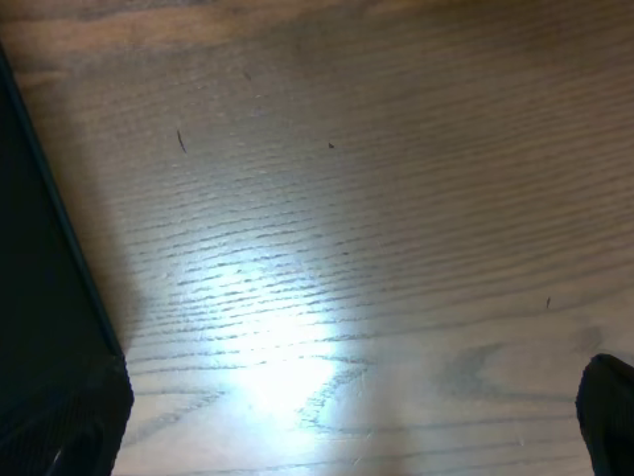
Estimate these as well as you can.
Query: Does the camera see the point at (521, 277) from a shorter distance than the point at (396, 78)? (yes/no)
Result: no
Query: Say whether the point at (595, 390) is located less than 200 mm from the camera that shot this. (yes/no)
Result: yes
Query: What's the depth of the point at (156, 440) in this frame?
Result: ~267 mm
Query: which of the point at (540, 362) and the point at (363, 107) does the camera see from farther away
Result: the point at (540, 362)
Query: Find the depth of the point at (262, 456).
Result: ~270 mm
Query: How far apart are the point at (262, 456) and the point at (595, 390) in real space, point to point?
Result: ~233 mm
Query: Please determine how far apart the point at (540, 362) and the point at (521, 277) are.
Result: ~59 mm
Query: Give an estimate of the distance between the point at (156, 440) and the point at (396, 78).
Result: ~251 mm
